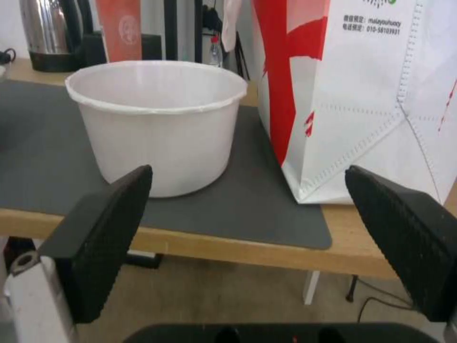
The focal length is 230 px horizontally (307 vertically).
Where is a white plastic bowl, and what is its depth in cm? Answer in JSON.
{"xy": [156, 124], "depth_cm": 22.4}
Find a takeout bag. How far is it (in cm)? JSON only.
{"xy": [362, 90], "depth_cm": 24.0}
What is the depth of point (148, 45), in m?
0.71
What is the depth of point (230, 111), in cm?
26.6
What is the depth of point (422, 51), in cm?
23.1
